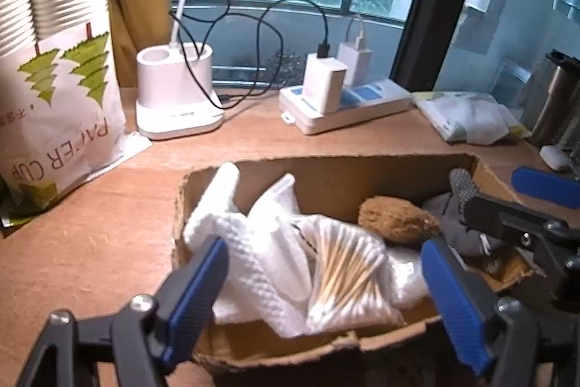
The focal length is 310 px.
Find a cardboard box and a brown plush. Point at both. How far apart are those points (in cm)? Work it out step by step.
Cardboard box: pixel (331, 185), depth: about 23.9 cm
Brown plush: pixel (394, 219), depth: about 20.5 cm
Gap across the image: about 4.7 cm
Depth gap = 23.9 - 20.5 = 3.4 cm
Straight-line distance = sqrt(gap across the image^2 + depth gap^2) = sqrt(4.7^2 + 3.4^2) = 5.8 cm
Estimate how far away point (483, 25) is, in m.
1.884
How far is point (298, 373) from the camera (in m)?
0.164
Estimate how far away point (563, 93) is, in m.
0.396
